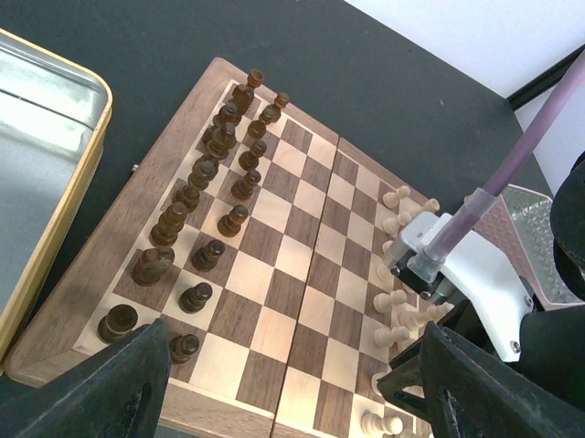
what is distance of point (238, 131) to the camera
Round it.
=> 30 centimeters
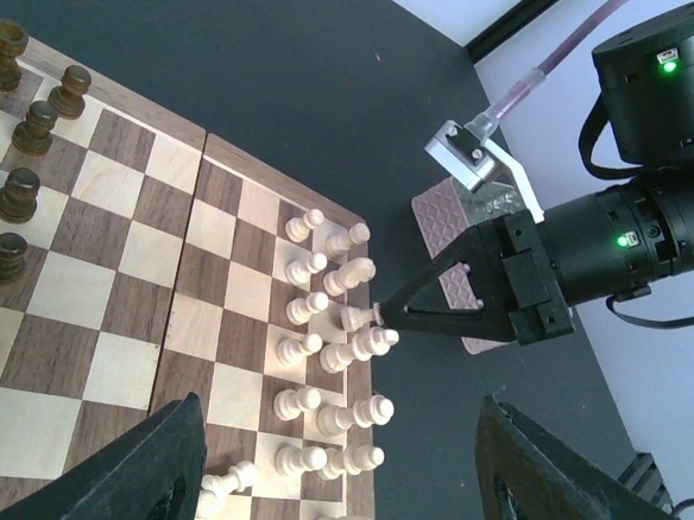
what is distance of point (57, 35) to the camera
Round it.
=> 28 centimeters
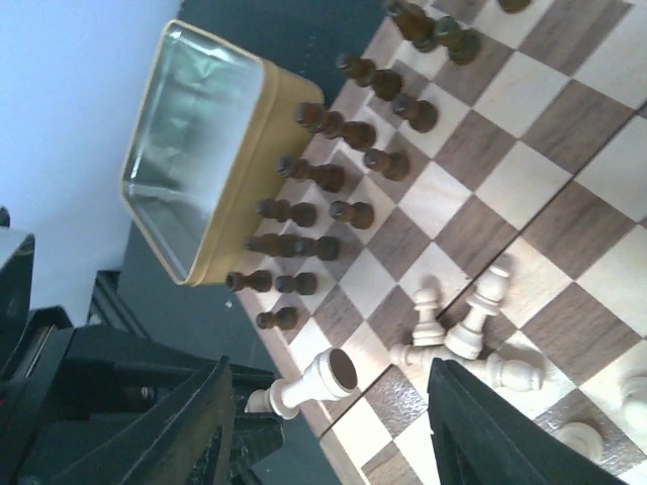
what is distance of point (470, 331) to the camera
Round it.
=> 17 centimeters
